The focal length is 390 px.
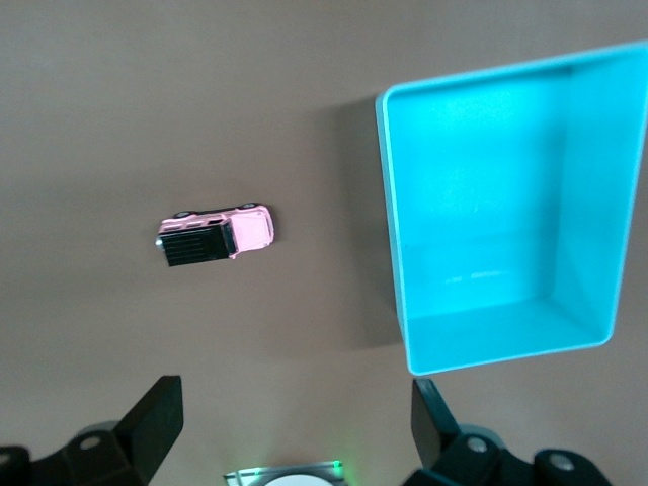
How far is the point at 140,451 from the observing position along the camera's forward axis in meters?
0.117

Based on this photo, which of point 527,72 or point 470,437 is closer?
point 470,437

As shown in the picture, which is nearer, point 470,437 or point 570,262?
point 470,437

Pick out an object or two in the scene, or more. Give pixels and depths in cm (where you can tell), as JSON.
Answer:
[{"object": "turquoise bin", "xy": [389, 203]}, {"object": "pink jeep toy", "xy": [218, 235], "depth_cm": 43.5}]

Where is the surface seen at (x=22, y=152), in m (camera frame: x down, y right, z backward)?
(-0.103, -0.340, -0.434)

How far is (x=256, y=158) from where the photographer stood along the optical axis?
17.80 inches

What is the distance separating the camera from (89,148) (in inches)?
17.18

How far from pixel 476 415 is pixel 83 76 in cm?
71.0

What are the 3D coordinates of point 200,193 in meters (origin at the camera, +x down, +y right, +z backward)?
(-0.060, -0.149, -0.466)

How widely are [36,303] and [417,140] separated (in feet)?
1.728

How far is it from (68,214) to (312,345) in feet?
1.160

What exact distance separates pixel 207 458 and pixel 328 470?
20.4 cm

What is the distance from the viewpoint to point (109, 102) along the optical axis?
1.375ft

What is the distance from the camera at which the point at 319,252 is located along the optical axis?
0.503 m

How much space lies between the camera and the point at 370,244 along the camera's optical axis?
501mm

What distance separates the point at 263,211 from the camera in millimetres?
458

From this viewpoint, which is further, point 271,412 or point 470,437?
point 271,412

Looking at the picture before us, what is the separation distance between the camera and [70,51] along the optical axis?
1.304ft
